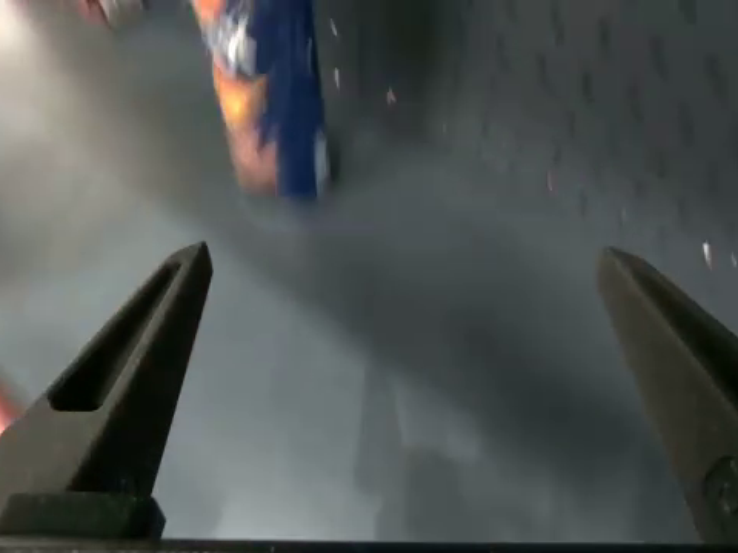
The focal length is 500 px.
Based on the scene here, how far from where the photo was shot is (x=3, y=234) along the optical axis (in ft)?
1.118

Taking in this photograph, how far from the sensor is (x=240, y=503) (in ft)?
0.807

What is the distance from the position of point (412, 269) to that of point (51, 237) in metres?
0.244

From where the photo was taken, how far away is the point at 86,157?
1.258 feet

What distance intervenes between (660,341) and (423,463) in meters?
0.180

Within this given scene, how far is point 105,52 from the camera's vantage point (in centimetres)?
45.7

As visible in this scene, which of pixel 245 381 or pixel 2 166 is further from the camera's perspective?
pixel 2 166

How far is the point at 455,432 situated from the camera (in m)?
0.261

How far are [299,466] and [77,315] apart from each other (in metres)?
0.167

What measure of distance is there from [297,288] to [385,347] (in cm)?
6.9

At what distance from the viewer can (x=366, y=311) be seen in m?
0.303

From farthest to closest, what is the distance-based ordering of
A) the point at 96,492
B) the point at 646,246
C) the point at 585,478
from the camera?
the point at 646,246 > the point at 585,478 > the point at 96,492

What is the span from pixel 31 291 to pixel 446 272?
10.29 inches

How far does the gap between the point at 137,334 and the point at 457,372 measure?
0.694 feet

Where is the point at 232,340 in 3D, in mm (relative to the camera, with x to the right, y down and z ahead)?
(-80, 38, 296)

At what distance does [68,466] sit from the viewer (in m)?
0.067

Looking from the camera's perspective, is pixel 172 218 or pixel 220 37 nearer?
pixel 220 37

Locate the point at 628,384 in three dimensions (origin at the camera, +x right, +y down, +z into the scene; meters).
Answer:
(0.140, 0.059, 0.270)

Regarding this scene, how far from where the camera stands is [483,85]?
32.0 centimetres

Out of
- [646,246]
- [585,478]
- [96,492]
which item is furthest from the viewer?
[646,246]

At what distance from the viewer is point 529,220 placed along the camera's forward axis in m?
0.330

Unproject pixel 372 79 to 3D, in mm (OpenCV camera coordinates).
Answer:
(3, -146, 370)

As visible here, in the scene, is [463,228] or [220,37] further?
[463,228]
